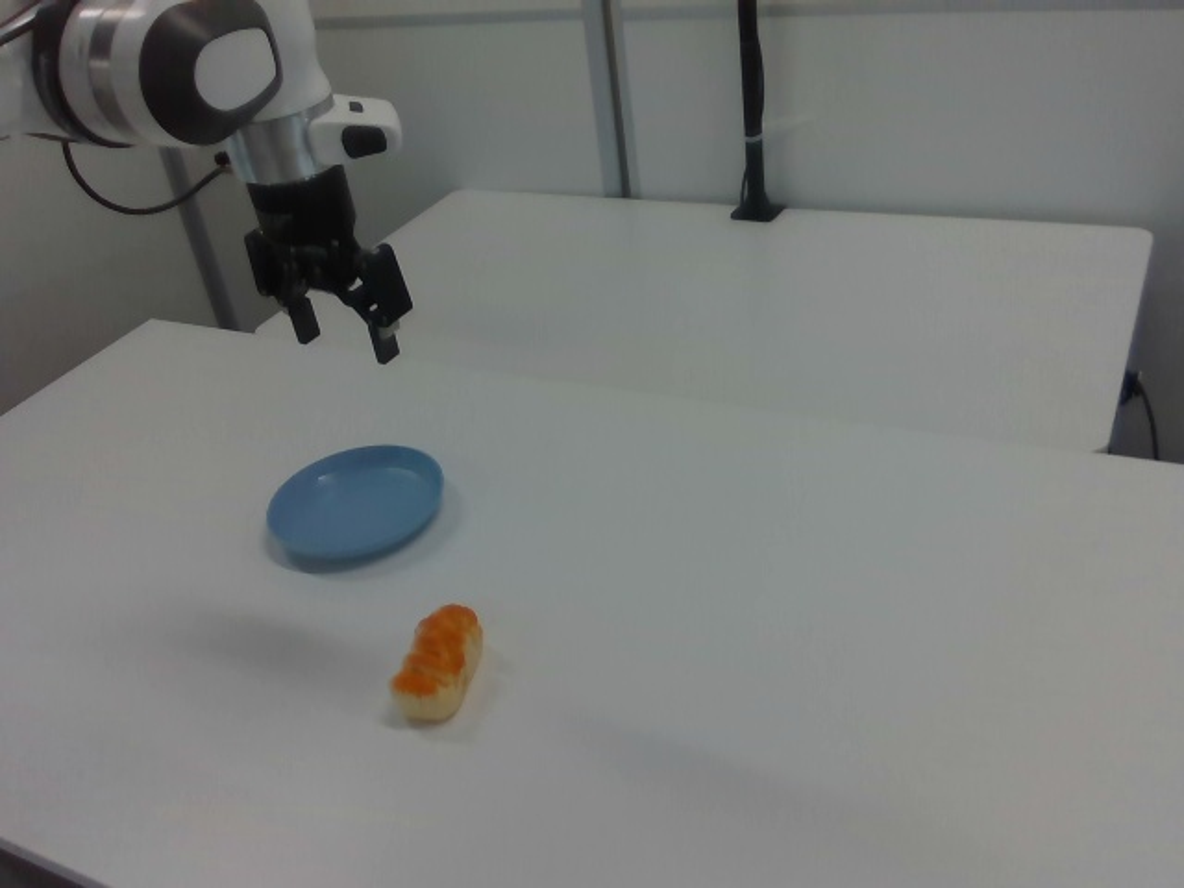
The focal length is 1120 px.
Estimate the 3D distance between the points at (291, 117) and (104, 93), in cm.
13.3
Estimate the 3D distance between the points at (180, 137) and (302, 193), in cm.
12.8
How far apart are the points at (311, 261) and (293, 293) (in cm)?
4.7
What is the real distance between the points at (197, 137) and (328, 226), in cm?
14.8
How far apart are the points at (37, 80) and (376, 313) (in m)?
0.289
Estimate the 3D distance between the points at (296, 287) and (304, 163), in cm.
13.9
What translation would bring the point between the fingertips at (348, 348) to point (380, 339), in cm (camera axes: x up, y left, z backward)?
0.4, -3.5, 4.2
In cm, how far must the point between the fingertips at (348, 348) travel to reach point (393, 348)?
5.6
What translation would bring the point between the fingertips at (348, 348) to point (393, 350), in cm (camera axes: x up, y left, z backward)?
-0.5, -4.5, 3.6
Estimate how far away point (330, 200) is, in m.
0.867
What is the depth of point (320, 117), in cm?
82.8
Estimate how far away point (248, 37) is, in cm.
74.0
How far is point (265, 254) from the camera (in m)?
0.941
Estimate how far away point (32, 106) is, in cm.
75.0
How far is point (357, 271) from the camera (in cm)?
91.4
